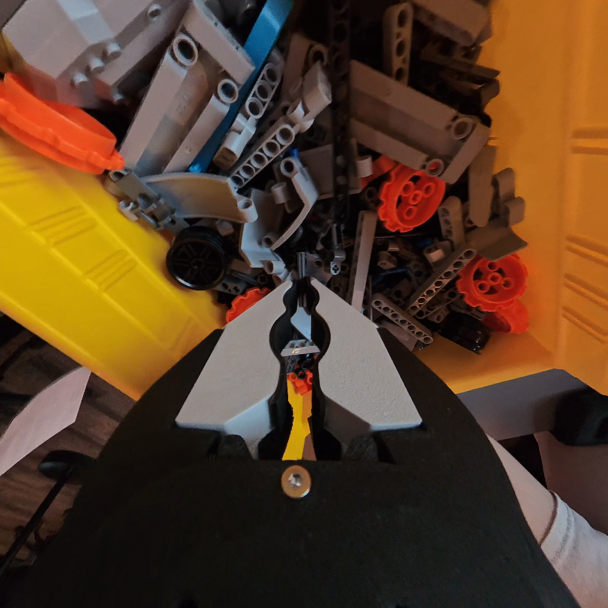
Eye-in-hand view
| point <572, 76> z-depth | 90 mm. |
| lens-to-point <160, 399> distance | 71 mm. |
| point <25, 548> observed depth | 2509 mm. |
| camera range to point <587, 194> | 104 mm. |
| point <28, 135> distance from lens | 85 mm. |
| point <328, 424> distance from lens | 73 mm. |
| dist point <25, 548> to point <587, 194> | 4466 mm. |
